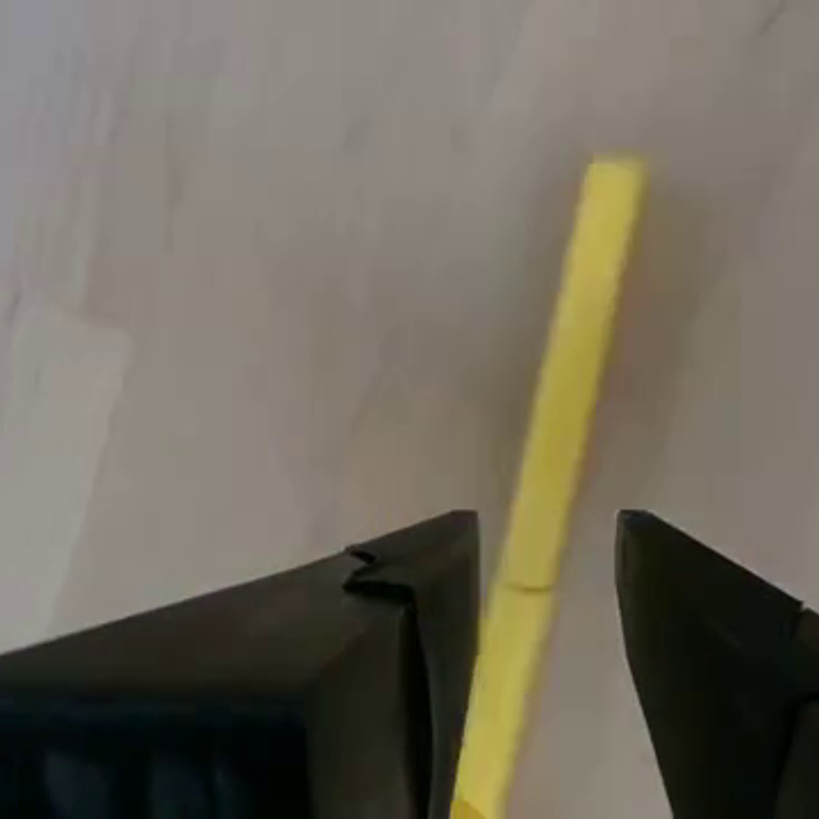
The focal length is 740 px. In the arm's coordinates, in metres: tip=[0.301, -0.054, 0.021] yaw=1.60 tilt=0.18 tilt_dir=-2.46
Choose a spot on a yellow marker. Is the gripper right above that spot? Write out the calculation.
Yellow marker: at (567, 342)
Where the gripper would land: (528, 497)
Gap right in the picture ~ 0.007 m
Gap up in the picture ~ 0.028 m
Picture right, in the arm's axes = (cos(yaw), sin(yaw)) = (cos(1.60), sin(1.60)) = (-0.029, 1.000)
Picture up, in the arm's axes = (-sin(yaw), cos(yaw)) = (-1.000, -0.029)
Move = gap right * picture right + gap up * picture up = 0.007 * (-0.029, 1.000) + 0.028 * (-1.000, -0.029) = (-0.028, 0.006) m
New position = tip + move = (0.301, -0.054) + (-0.028, 0.006) = (0.273, -0.048) m
Distance to move = sqrt((-0.028)**2 + 0.006**2) = 0.029 m
Lined up (within 0.02 m)? 0.029 >= 0.02, so no
